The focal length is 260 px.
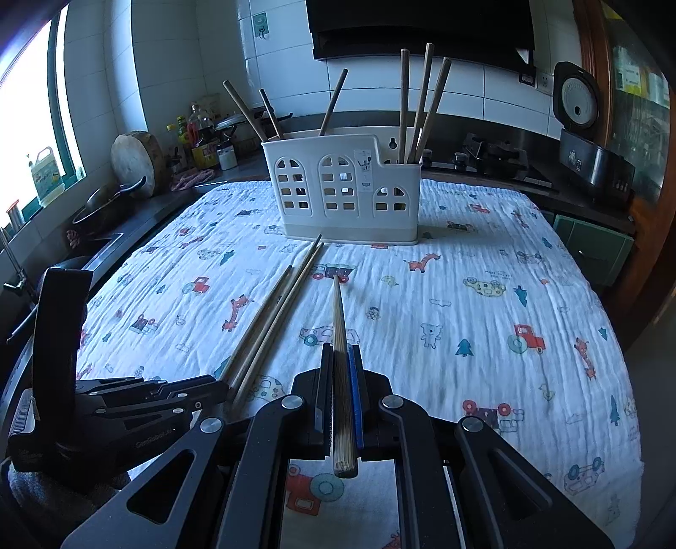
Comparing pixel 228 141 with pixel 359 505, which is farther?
pixel 228 141

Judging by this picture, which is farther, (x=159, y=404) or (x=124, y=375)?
(x=124, y=375)

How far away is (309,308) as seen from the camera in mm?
256

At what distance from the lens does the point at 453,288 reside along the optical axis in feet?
0.839

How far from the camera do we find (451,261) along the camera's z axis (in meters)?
0.289

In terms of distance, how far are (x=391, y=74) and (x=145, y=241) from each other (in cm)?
109.4

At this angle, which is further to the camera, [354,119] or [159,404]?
[354,119]

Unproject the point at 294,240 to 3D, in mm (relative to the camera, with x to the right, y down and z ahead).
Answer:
(-59, -65, 359)

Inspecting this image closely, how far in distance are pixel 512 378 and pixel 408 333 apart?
10.3 centimetres

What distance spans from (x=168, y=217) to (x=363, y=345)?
30.81 inches

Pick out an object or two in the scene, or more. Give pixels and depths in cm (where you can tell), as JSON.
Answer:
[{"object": "cloth-covered table", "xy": [507, 275], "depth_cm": 26.3}, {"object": "stove", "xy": [490, 161], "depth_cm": 66.2}, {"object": "rice cooker", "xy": [583, 127]}, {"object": "round cutting board", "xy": [135, 163], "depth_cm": 66.4}, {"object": "white utensil holder", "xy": [342, 194], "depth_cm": 29.9}, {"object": "wok", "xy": [106, 203]}]

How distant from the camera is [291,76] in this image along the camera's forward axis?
86.1cm

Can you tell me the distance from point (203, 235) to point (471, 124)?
1060 mm

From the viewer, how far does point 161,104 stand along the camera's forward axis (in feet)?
2.352

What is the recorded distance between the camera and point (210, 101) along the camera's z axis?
93.3 cm

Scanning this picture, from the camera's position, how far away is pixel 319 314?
0.819 ft

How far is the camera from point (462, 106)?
0.791m

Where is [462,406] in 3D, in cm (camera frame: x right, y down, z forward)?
(9.4, 8.9, 16.4)
